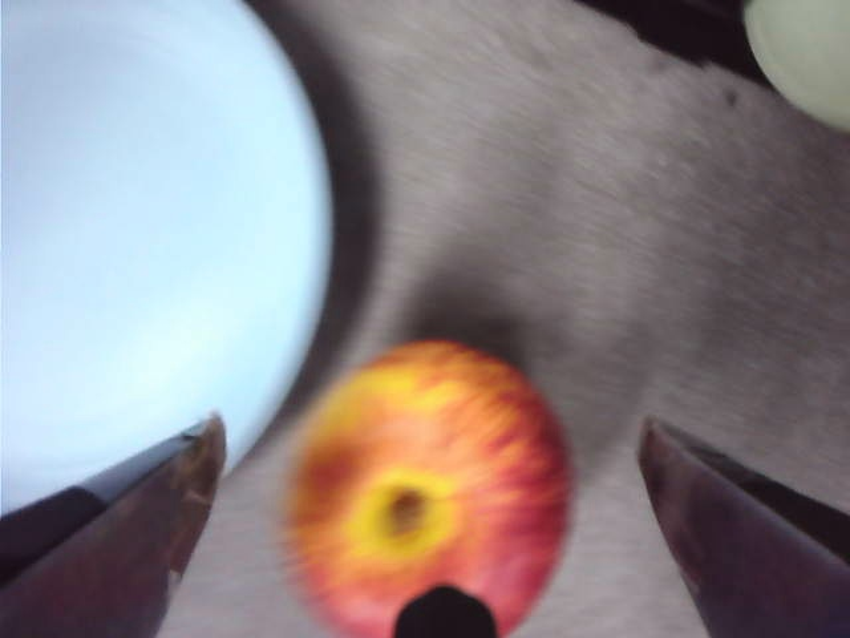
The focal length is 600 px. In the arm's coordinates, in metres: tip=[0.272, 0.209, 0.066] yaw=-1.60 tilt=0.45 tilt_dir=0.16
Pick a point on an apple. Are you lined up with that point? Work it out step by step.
Apple: at (429, 488)
Where the gripper would land: (435, 432)
Error right in the picture ≈ -0.001 m
Error up in the picture ≈ -0.012 m
Picture right, in the arm's axes = (cos(yaw), sin(yaw)) = (cos(-1.60), sin(-1.60)) = (-0.029, -1.000)
Picture up, in the arm's axes = (-sin(yaw), cos(yaw)) = (1.000, -0.029)
Move = error right * picture right + error up * picture up = -0.001 * (-0.029, -1.000) + (-0.012) * (1.000, -0.029) = (-0.012, 0.001) m
Target = tip + move = (0.272, 0.209) + (-0.012, 0.001) = (0.260, 0.210) m
Length of the move = sqrt((-0.012)^2 + 0.001^2) = 0.012 m
Lined up (within 0.02 m)? 0.012 < 0.02, so yes
